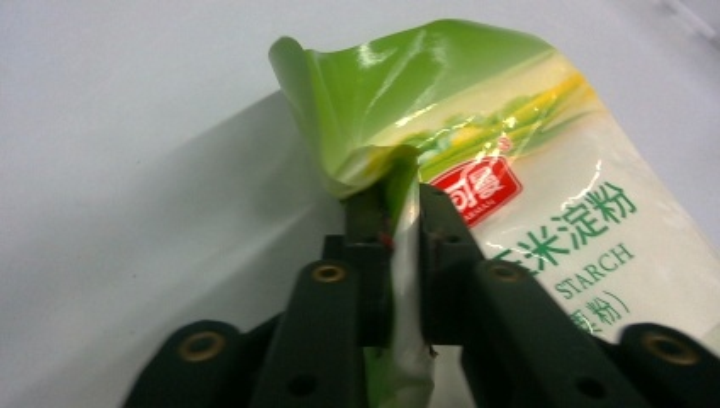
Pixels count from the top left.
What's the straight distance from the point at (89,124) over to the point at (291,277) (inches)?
3 inches

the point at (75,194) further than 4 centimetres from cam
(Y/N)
Y

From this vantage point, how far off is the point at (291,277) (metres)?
0.11 metres

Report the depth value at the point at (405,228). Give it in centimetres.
9 centimetres

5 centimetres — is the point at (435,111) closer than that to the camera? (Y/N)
N

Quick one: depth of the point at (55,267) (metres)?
0.10 metres

